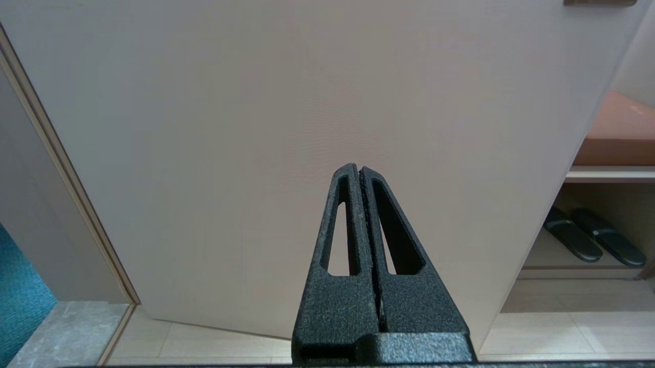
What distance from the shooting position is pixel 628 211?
3.832ft

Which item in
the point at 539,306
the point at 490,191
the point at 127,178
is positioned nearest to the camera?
the point at 490,191

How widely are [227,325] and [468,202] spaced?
746mm

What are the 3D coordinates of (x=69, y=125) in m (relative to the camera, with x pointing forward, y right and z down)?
(0.633, -0.483, -0.122)

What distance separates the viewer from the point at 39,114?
0.637m

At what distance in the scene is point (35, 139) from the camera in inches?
26.74

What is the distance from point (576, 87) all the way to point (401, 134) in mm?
252

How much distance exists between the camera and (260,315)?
0.914 metres

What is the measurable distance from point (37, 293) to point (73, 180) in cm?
67.1

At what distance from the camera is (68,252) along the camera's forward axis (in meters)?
0.901

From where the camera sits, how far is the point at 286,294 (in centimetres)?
84.6

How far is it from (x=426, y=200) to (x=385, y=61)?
0.265 meters

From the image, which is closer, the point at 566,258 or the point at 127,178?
the point at 127,178

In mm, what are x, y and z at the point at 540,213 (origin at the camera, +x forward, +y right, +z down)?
(601, 386, 42)

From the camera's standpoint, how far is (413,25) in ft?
1.502

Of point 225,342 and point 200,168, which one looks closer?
point 200,168

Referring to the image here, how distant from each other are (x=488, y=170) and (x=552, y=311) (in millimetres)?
764

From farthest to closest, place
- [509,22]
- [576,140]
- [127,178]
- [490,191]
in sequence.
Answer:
1. [127,178]
2. [490,191]
3. [576,140]
4. [509,22]

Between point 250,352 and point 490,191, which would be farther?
point 250,352

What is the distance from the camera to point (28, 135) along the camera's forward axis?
67.5cm

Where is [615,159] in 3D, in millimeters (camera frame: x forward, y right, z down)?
(922, 804, -87)

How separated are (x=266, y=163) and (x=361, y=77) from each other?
9.19 inches

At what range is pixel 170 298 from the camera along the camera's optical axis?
0.926 m
